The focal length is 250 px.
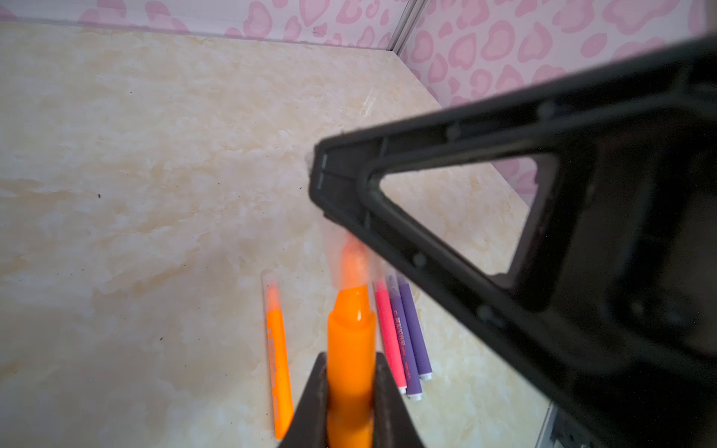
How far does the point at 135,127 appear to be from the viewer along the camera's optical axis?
0.944 ft

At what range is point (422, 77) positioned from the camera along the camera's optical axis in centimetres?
72.0

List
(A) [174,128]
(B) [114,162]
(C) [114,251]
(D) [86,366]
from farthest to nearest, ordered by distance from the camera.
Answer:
(A) [174,128] → (B) [114,162] → (C) [114,251] → (D) [86,366]

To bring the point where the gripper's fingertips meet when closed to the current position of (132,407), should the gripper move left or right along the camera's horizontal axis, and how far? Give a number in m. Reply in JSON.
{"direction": "left", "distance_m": 0.155}

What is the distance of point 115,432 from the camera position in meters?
0.17

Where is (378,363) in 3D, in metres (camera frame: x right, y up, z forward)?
(0.009, -0.041, 0.078)

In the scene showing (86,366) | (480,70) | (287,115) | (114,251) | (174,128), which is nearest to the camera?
(86,366)

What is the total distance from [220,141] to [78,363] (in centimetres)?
24.3

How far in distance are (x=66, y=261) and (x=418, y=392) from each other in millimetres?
334

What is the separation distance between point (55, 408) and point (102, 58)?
1.184 feet

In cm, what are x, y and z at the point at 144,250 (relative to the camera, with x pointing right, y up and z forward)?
(-18.9, -2.3, 23.2)

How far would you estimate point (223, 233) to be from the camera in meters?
0.27

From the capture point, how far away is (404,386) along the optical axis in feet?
0.83

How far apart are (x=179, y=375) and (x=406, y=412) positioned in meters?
0.22

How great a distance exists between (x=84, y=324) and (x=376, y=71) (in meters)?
0.64

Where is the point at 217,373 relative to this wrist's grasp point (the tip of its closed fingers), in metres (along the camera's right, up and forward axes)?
(-0.109, -0.066, 0.116)

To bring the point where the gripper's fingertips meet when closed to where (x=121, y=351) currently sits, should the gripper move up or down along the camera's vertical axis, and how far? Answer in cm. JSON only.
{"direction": "down", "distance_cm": 4.1}

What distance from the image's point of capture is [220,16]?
43.9 centimetres

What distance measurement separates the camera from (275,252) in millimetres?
281

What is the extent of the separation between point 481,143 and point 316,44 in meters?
0.63

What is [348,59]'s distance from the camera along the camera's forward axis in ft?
1.88

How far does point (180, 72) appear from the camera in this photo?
0.35 meters

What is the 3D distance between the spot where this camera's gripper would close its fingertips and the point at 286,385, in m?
0.15

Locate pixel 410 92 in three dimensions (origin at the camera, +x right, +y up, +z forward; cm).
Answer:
(15.2, 30.3, 61.9)

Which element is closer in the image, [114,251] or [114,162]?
[114,251]

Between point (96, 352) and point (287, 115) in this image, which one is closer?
point (96, 352)

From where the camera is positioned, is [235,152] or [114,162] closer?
[114,162]
